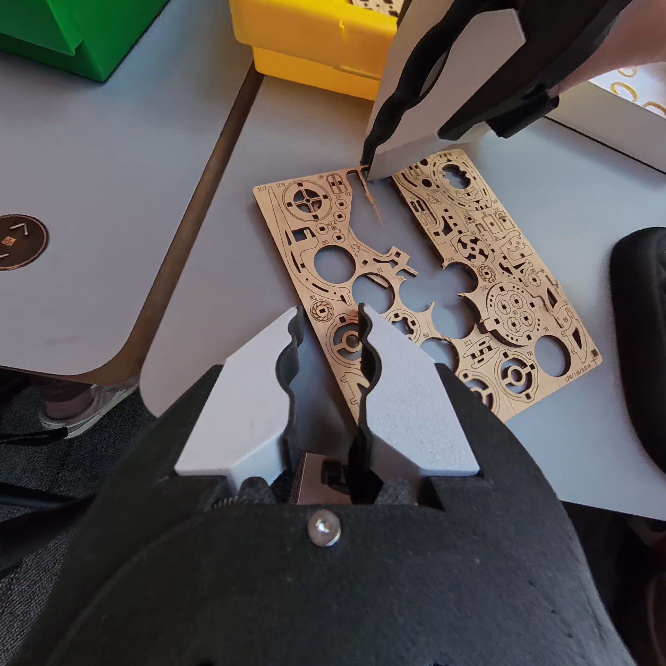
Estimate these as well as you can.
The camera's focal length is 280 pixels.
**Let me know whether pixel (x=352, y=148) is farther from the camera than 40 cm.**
no

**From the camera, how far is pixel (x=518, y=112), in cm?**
The depth of pixel (x=518, y=112) is 12.9 cm.

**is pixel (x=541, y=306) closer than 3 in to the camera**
no

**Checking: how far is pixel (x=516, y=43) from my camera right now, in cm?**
The depth of pixel (x=516, y=43) is 10.1 cm.

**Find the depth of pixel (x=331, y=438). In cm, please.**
The depth of pixel (x=331, y=438) is 13.9 cm.

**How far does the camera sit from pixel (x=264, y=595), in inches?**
The range from the camera to pixel (x=264, y=595) is 1.7 in.

